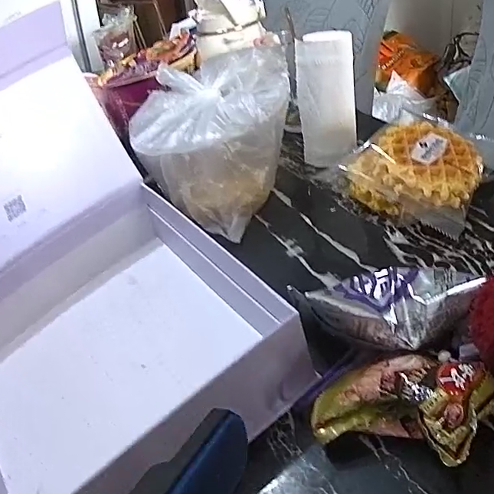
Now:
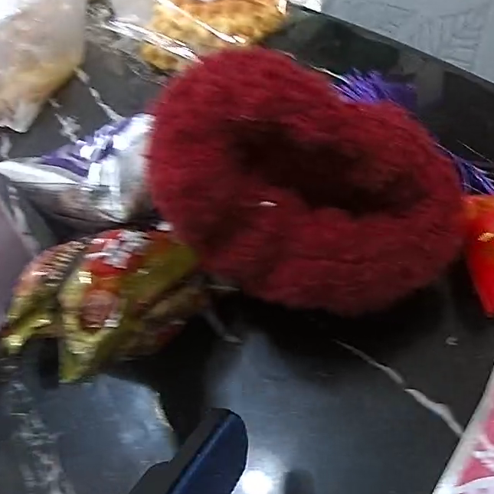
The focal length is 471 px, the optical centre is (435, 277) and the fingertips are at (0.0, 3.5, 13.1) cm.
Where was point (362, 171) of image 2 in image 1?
out of view
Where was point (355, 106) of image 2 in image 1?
out of view
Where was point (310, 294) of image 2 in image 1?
out of view
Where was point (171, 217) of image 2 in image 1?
out of view
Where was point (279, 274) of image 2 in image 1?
out of view
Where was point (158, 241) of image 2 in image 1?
[478, 370]
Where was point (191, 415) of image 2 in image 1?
[477, 486]
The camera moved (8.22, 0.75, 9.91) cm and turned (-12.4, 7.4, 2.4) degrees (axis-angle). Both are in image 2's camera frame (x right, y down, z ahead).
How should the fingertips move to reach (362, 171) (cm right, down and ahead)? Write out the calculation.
Match in image 1: out of view, so can't triangulate
Depth ≈ 13.5 cm
Right of the camera = (x - centre x) × depth / focal length = (362 - 435) × 13.5 / 471 = -2.1 cm
Down from the camera = (y - centre y) × depth / focal length = (171 - 277) × 13.5 / 471 = -3.0 cm
From the fingertips = (right, down, depth) - fingertips = (-2.1, -3.0, 13.5) - (0.0, 3.5, 13.1) = (-2.1, -6.5, 0.4) cm
Between the fingers? no
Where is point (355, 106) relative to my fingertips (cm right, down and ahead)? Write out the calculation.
Match in image 1: out of view, so can't triangulate
Depth ≈ 12.9 cm
Right of the camera ≈ -2.3 cm
Down from the camera ≈ -5.0 cm
From the fingertips = (right, down, depth) - fingertips = (-2.3, -5.0, 12.9) - (0.0, 3.5, 13.1) = (-2.3, -8.5, -0.2) cm
Between the fingers? no
